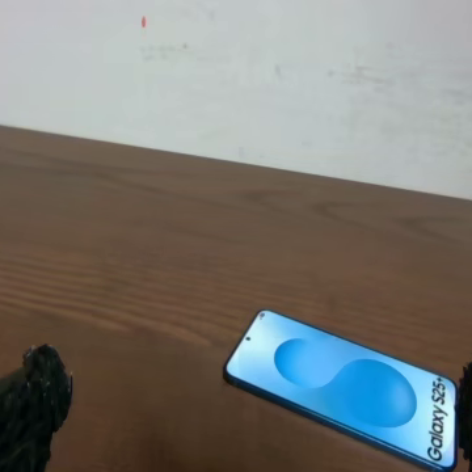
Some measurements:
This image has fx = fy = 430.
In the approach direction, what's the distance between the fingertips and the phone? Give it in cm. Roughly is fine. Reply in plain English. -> The axial distance from the jaws to the phone is 15 centimetres.
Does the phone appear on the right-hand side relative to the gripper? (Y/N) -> Y.
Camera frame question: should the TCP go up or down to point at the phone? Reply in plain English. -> In the camera picture, the vertical way to aim at the phone is down.
